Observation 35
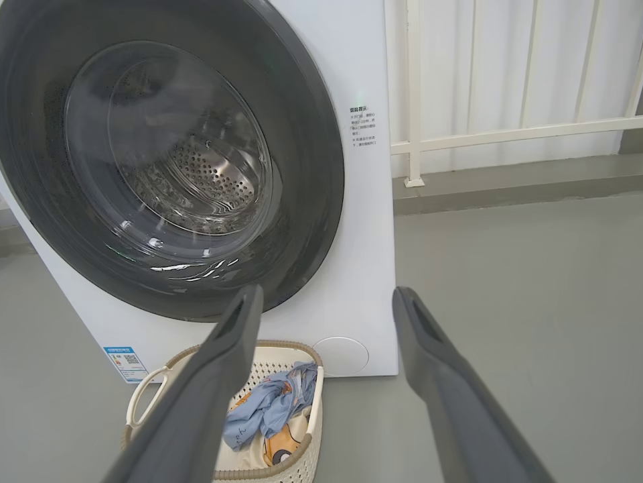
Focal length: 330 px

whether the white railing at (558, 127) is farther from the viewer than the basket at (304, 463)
yes
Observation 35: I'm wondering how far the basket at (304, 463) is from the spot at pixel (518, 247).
81.0cm
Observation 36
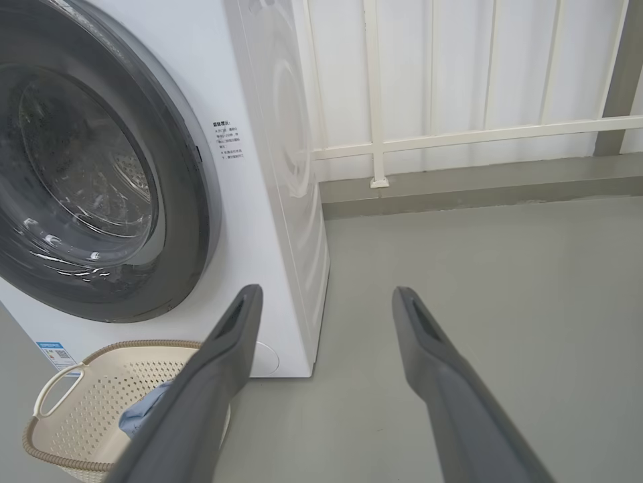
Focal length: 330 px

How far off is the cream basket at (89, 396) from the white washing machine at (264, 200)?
49.2cm
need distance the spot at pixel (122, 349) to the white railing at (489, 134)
120.4cm
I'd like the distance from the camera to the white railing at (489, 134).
112.0cm
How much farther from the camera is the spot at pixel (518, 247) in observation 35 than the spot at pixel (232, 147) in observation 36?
52.1cm
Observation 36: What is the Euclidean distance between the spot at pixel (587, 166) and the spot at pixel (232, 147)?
125.5cm
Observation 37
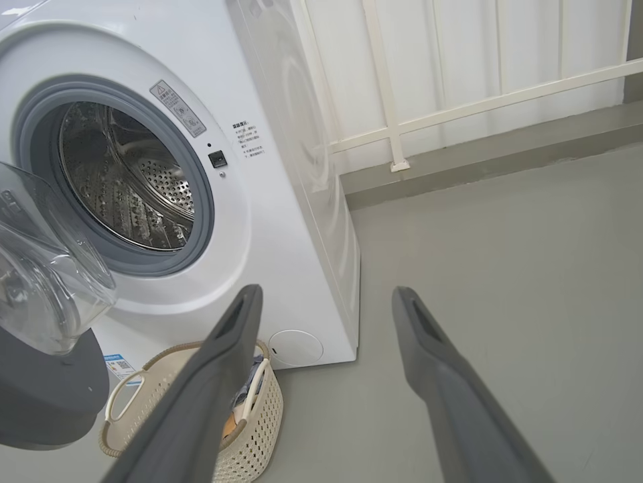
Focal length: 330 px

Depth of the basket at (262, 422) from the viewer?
51.0cm
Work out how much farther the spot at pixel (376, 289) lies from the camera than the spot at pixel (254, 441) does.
33.7cm
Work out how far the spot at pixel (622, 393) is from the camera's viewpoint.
45.3cm
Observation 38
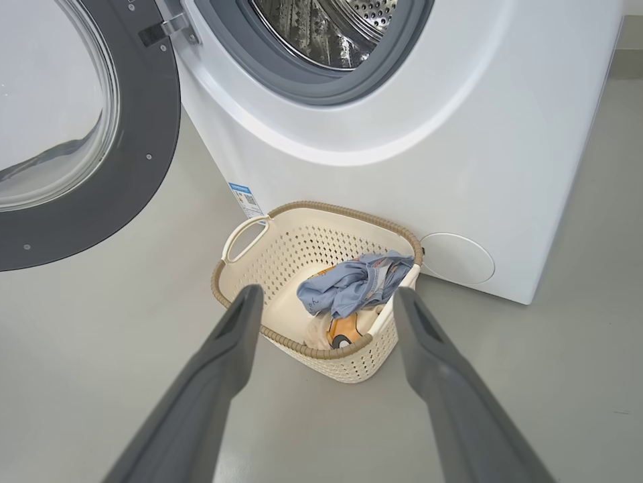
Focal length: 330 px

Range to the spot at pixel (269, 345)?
53.3cm
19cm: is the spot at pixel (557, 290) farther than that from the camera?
yes
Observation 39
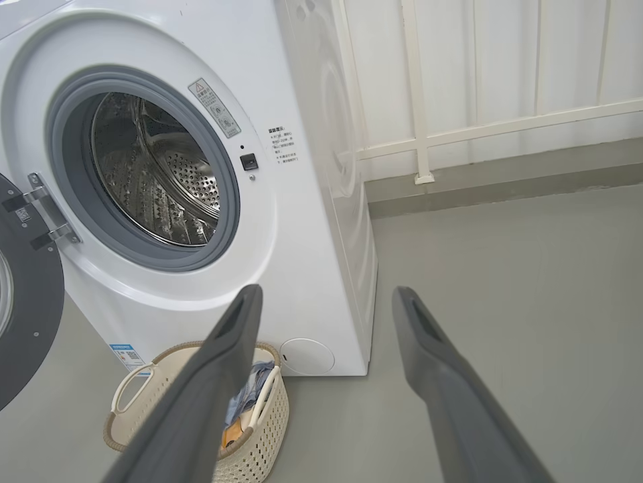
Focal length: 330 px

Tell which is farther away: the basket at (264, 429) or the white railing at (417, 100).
the white railing
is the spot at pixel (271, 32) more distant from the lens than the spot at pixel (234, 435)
no
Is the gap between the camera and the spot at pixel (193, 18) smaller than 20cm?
no
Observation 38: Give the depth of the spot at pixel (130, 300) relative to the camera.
69.9cm
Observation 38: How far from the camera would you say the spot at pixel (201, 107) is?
53.8cm
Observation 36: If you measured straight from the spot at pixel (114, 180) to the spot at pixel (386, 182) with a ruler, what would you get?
93.1cm
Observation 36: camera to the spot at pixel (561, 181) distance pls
107.0cm
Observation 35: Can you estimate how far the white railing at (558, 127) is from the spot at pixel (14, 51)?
138.5cm
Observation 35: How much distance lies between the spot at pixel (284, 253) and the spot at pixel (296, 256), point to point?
1.7cm
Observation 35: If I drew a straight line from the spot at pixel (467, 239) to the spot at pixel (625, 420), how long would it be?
59.1cm
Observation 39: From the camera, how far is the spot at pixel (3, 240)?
47.7cm
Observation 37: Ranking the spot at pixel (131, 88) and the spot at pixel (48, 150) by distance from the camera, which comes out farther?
the spot at pixel (48, 150)
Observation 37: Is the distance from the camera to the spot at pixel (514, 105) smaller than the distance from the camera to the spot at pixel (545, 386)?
no
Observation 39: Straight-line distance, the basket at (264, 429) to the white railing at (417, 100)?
103.9cm
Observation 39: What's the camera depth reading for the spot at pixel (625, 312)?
61.0cm
